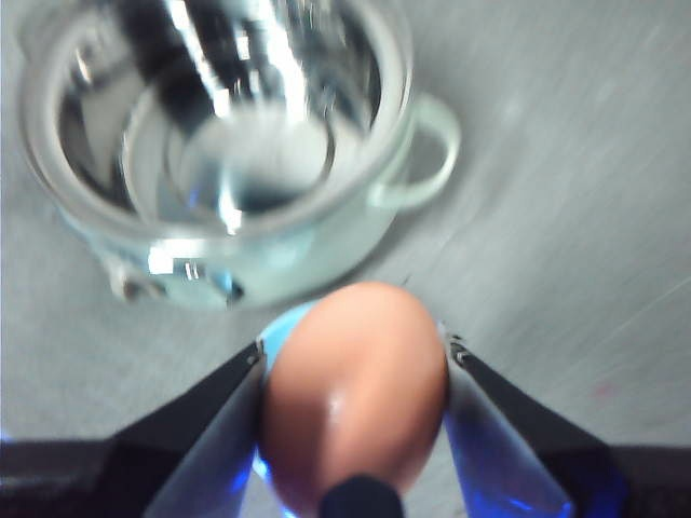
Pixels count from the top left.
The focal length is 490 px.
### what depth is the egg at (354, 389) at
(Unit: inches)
The depth is 4.0 inches.

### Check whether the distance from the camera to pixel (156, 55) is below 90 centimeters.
yes

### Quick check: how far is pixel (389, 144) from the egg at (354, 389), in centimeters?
It comes to 19.4 centimeters.

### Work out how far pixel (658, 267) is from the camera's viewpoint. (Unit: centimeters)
Around 38.1 centimeters.

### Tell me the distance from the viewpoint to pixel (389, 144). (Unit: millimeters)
Pixel (389, 144) sits about 273 millimeters away.

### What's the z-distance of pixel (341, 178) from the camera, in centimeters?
Maybe 26.8 centimeters.

